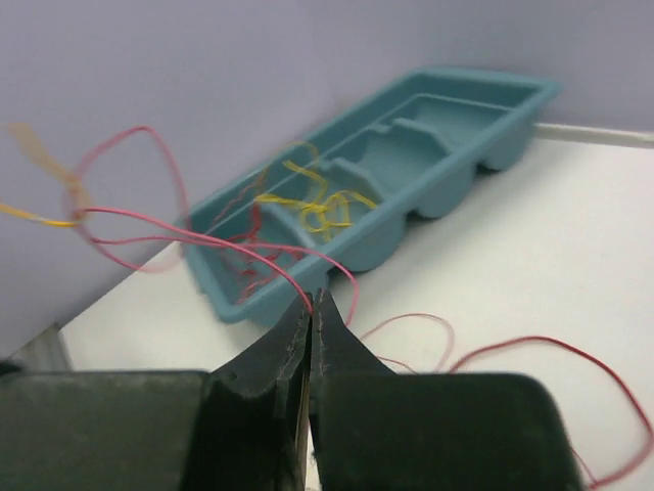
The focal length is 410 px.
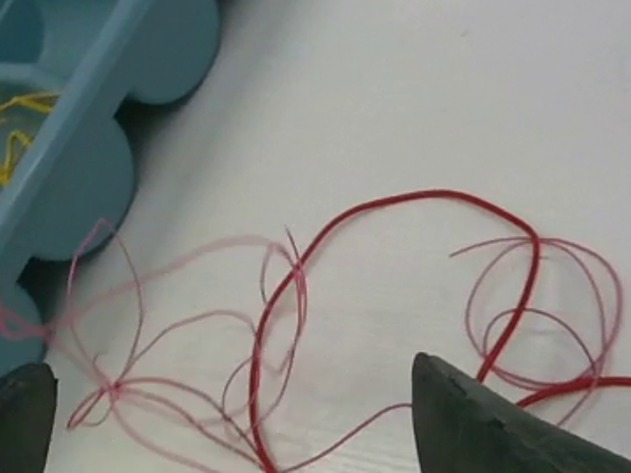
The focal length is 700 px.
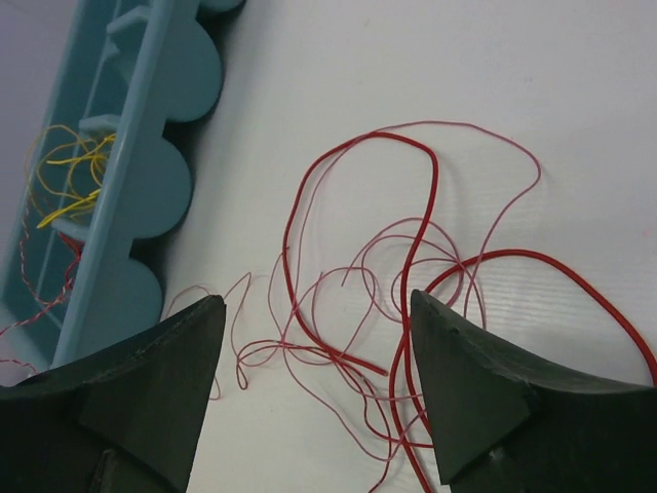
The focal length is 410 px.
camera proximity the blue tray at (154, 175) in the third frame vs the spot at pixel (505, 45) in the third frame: The spot at pixel (505, 45) in the third frame.
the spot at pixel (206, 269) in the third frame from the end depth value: 48.5 cm.
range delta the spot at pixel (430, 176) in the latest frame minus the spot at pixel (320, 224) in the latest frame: -5.1 cm.
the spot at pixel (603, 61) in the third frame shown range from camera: 19.3 cm.
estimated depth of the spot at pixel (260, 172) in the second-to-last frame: 40.9 cm.
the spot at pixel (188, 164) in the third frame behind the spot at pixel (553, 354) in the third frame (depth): 26.1 cm.
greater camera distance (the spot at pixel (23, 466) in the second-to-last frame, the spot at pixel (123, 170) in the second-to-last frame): The spot at pixel (123, 170) in the second-to-last frame.
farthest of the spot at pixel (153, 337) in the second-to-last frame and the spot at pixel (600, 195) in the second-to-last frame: The spot at pixel (153, 337) in the second-to-last frame.
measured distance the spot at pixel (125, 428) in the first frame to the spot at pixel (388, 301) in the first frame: 44.5 cm.
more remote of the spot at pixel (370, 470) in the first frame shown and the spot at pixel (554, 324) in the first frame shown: The spot at pixel (554, 324) in the first frame shown.
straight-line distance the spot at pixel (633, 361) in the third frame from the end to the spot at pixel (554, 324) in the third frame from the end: 6.4 cm.
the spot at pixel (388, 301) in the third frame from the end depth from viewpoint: 46.6 cm.
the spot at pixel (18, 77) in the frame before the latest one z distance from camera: 46.4 cm.
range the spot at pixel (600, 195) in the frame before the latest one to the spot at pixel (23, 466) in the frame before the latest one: 25.2 cm.
